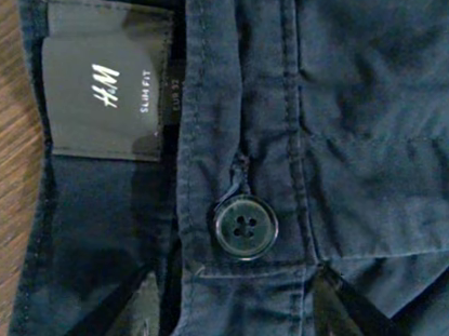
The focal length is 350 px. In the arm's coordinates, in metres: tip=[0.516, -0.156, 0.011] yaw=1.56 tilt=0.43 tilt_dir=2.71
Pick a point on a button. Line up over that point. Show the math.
Button: pixel (245, 228)
Where the gripper would land: (231, 277)
Error right in the picture ≈ 0.004 m
Error up in the picture ≈ 0.014 m
Picture right, in the arm's axes = (cos(yaw), sin(yaw)) = (cos(1.56), sin(1.56)) = (0.011, 1.000)
Picture up, in the arm's axes = (-sin(yaw), cos(yaw)) = (-1.000, 0.011)
Move = error right × picture right + error up × picture up = 0.004 × (0.011, 1.000) + 0.014 × (-1.000, 0.011) = (-0.014, 0.004) m
Goal = tip + move = (0.516, -0.156) + (-0.014, 0.004) = (0.502, -0.152) m
Distance to move = √((-0.014)² + 0.004²) = 0.015 m
Lined up before moving (within 0.02 m)? 0.015 < 0.02, so yes
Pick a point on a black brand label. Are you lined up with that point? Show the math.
Black brand label: pixel (105, 92)
Where the gripper would land: (231, 277)
Error right in the picture ≈ -0.034 m
Error up in the picture ≈ 0.052 m
Picture right, in the arm's axes = (cos(yaw), sin(yaw)) = (cos(1.56), sin(1.56)) = (0.011, 1.000)
Picture up, in the arm's axes = (-sin(yaw), cos(yaw)) = (-1.000, 0.011)
Move = error right × picture right + error up × picture up = -0.034 × (0.011, 1.000) + 0.052 × (-1.000, 0.011) = (-0.052, -0.033) m
Goal = tip + move = (0.516, -0.156) + (-0.052, -0.033) = (0.464, -0.189) m
Distance to move = √((-0.052)² + (-0.033)²) = 0.062 m
Lined up (within 0.02 m)? 0.062 ≥ 0.02, so no
